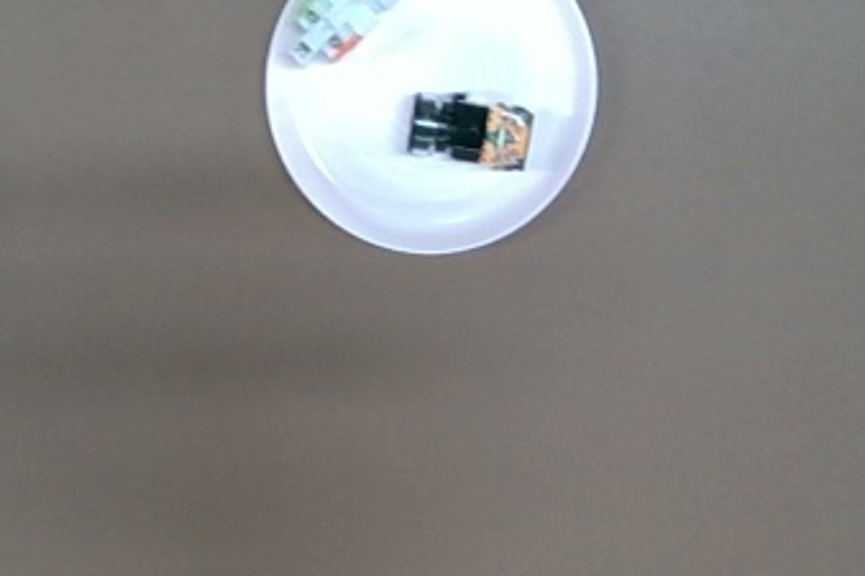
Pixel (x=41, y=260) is zero millimetres above the work surface.
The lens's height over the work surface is five hundred eighty-five millimetres.
